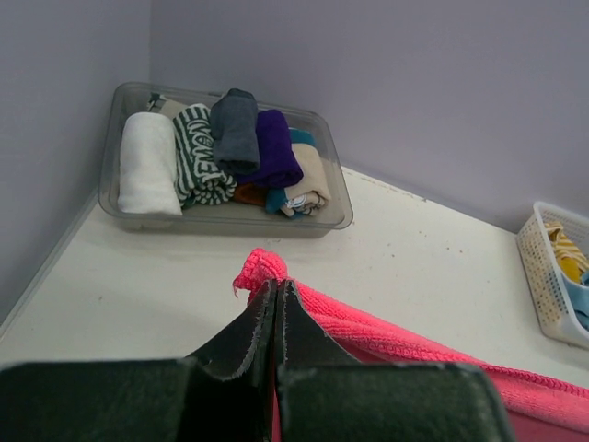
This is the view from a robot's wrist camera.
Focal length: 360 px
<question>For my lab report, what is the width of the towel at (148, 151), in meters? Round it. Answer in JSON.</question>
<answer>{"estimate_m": 0.09}</answer>
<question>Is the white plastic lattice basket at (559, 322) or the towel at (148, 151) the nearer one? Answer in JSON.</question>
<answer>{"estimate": "towel"}</answer>
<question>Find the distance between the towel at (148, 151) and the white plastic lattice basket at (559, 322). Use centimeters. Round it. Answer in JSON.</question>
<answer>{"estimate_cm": 85}</answer>
